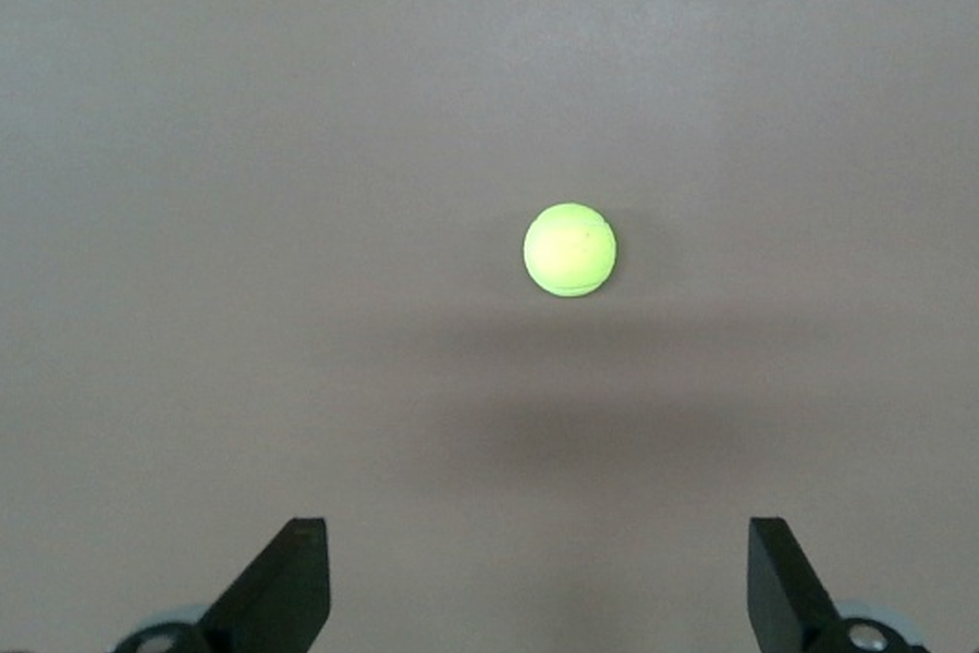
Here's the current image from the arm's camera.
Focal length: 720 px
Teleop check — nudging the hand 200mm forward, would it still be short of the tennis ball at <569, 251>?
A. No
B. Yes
B
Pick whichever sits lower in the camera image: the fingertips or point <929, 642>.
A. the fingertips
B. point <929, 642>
B
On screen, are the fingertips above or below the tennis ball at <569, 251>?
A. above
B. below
B
